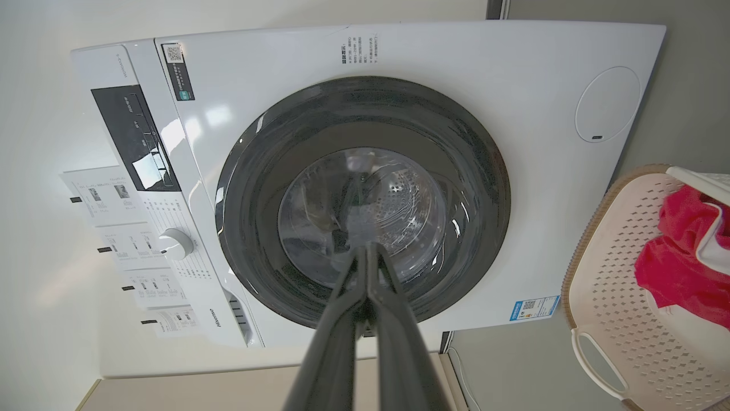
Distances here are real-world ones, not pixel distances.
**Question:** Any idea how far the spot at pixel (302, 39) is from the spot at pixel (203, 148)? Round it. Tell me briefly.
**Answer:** About 21 cm, straight-line.

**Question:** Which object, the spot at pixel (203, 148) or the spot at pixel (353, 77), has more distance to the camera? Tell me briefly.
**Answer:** The spot at pixel (203, 148) lies farther out.

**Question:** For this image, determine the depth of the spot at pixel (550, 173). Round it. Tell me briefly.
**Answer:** 43 cm, roughly.

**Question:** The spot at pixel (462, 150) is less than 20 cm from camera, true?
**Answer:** nope

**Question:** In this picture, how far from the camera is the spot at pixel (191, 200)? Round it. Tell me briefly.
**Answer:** Looks like 45 cm.

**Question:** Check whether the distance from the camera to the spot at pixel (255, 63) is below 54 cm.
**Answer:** yep

